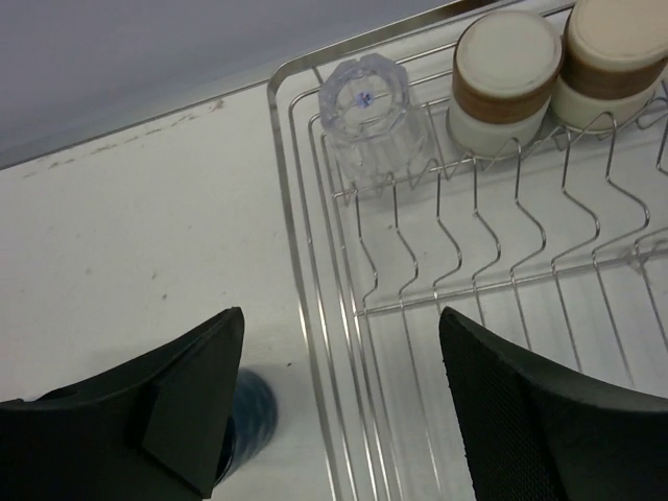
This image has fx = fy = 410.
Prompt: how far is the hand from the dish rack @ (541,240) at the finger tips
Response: Estimated at 25.8 cm.

